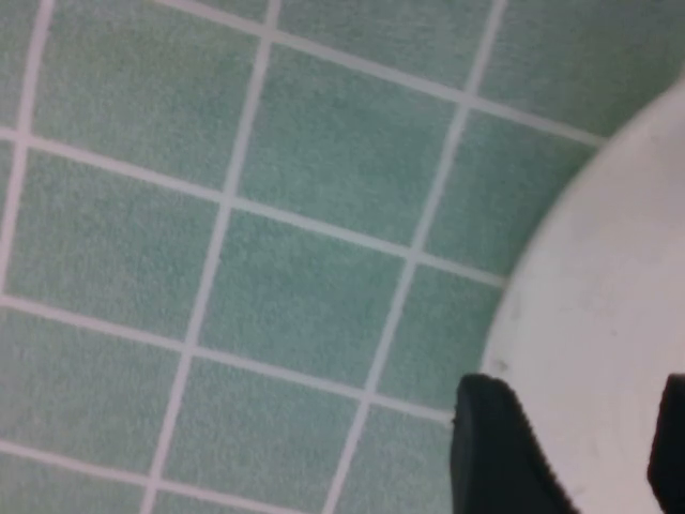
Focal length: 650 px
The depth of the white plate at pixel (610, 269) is 169 millimeters.
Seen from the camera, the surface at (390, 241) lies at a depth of 166 millimeters.
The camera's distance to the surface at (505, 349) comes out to 172 millimeters.
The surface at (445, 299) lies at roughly 169 millimeters from the camera.
